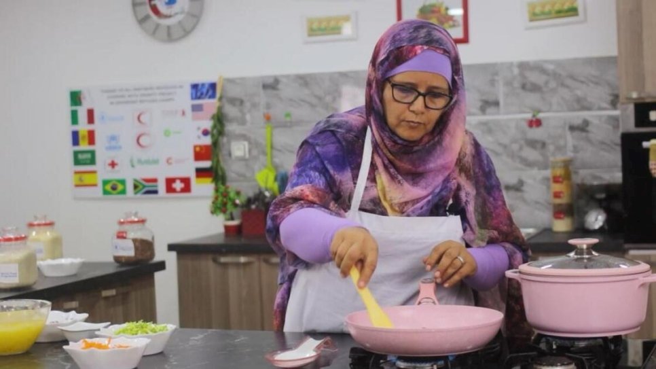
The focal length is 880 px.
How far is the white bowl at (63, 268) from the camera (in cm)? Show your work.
Edges: (37, 264), (83, 262)
True size ≈ 17.9 cm
Apparent size = √((83 - 37)² + (264 - 262)²) = 46 px
Depth = focal length · true size / apparent size = 880 · 17.9 / 46 = 342.4 cm
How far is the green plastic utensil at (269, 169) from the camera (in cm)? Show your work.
Edges: (267, 114), (275, 196)
True size ≈ 42.3 cm
Apparent size = √((275 - 267)² + (196 - 114)²) = 82 px
Depth = focal length · true size / apparent size = 880 · 42.3 / 82 = 454.0 cm
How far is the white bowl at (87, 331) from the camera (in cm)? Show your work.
Edges: (63, 335), (110, 323)
True size ≈ 11.1 cm
Apparent size = √((110 - 63)² + (335 - 323)²) = 49 px
Depth = focal length · true size / apparent size = 880 · 11.1 / 49 = 199.3 cm
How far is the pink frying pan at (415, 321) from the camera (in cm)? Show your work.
Edges: (346, 319), (503, 319)
True size ≈ 26.2 cm
Apparent size = 503 - 346 = 157 px
Depth = focal length · true size / apparent size = 880 · 26.2 / 157 = 146.9 cm
